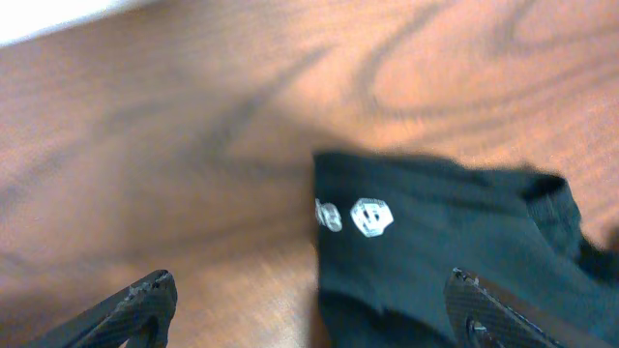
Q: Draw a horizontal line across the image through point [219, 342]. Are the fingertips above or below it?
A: above
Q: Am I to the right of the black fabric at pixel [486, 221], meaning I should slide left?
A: no
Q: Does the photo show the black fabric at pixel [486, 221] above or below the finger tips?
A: above
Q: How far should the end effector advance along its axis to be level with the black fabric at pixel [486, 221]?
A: 7.2 centimeters
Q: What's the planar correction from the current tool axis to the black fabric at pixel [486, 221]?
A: 9.7 centimeters to the right, then 2.7 centimeters down
